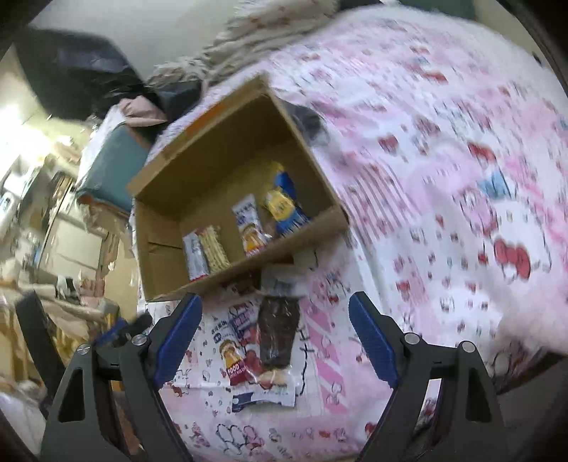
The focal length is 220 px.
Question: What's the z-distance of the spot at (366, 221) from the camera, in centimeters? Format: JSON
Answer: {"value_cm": 24.7}

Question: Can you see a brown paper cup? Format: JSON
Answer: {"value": false}

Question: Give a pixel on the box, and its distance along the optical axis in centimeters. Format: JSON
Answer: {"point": [249, 259], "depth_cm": 21.6}

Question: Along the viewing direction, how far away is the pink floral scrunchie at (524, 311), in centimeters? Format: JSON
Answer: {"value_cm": null}

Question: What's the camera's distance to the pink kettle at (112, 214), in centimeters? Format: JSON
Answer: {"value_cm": null}

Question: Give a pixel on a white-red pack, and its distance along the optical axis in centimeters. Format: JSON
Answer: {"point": [234, 352], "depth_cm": 25.4}

